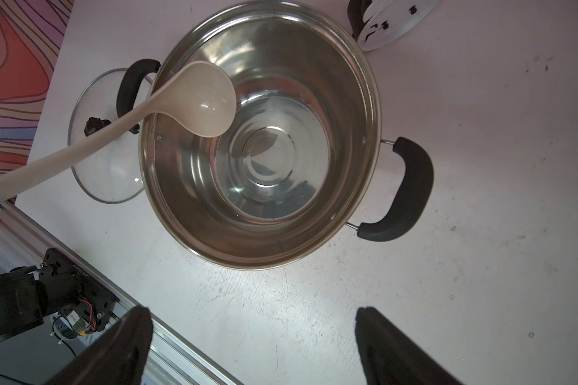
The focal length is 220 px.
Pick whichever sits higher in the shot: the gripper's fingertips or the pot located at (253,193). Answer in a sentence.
In the shot, the pot located at (253,193) appears higher than the gripper's fingertips.
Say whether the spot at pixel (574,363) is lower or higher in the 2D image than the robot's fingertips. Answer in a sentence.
In the 2D image, the spot at pixel (574,363) appears lower than the robot's fingertips.
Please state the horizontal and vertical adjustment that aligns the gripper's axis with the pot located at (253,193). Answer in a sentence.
It's 8 mm left and 67 mm down in the gripper's frame.
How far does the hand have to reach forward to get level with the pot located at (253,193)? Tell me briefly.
254 mm forward.
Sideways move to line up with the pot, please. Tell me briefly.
8 mm left or so.
